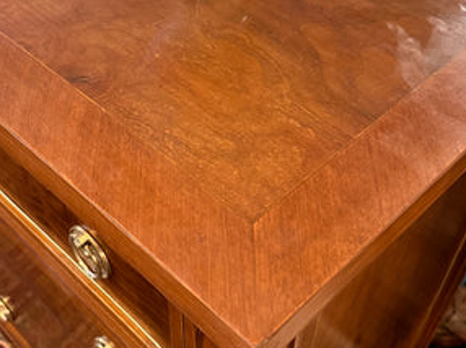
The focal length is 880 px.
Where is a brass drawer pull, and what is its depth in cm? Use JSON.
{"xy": [88, 252], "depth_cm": 82.9}
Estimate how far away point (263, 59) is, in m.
0.840
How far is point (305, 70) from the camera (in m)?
0.831
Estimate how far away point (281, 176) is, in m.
0.748
